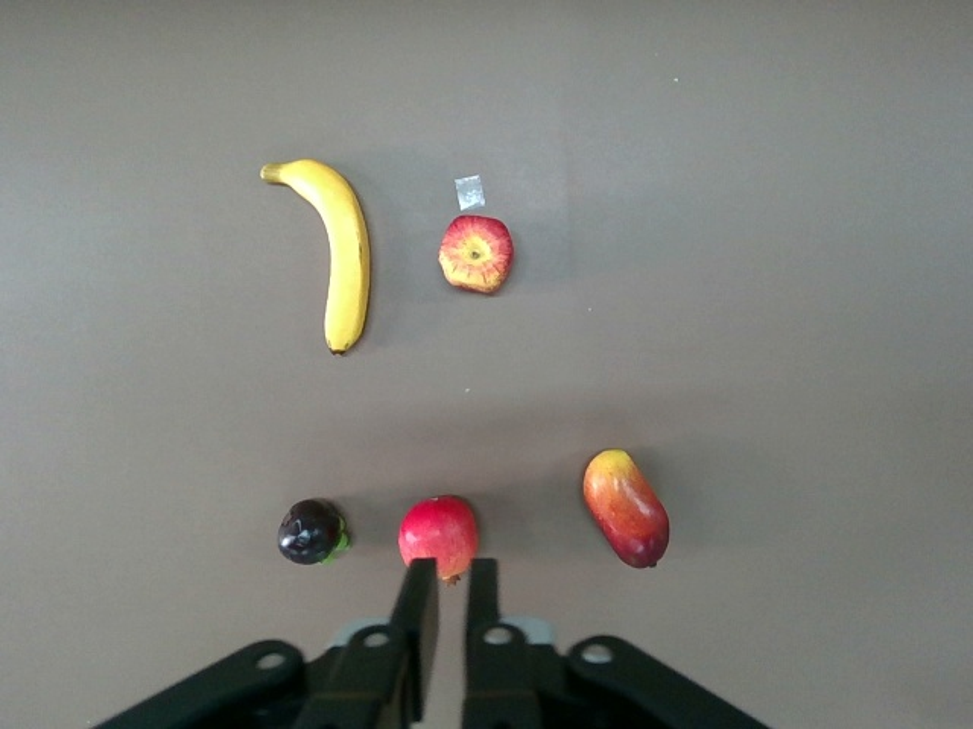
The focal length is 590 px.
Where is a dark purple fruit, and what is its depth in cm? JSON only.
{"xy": [312, 535], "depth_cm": 56.2}
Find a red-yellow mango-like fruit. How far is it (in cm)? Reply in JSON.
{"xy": [630, 515], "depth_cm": 54.5}
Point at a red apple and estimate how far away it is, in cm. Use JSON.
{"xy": [478, 243], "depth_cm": 51.9}
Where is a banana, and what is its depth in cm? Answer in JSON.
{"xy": [309, 178], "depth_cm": 54.7}
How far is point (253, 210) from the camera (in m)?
0.574
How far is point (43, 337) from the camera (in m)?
0.604
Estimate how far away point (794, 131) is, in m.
0.539
